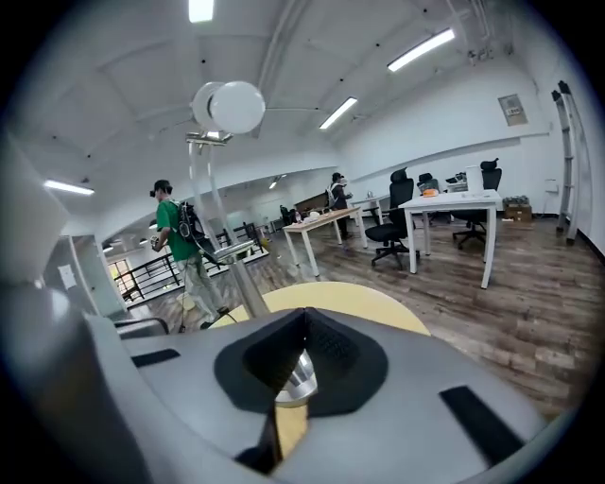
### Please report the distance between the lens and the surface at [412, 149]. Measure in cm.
About 266.3 centimetres

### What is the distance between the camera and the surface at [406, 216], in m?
About 1.221 metres

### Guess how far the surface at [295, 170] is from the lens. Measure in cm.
About 419.2 centimetres

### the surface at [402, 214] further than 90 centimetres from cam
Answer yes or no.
Yes

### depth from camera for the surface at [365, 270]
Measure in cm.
About 176.8 centimetres

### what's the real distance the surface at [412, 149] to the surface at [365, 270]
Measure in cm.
About 332.1 centimetres

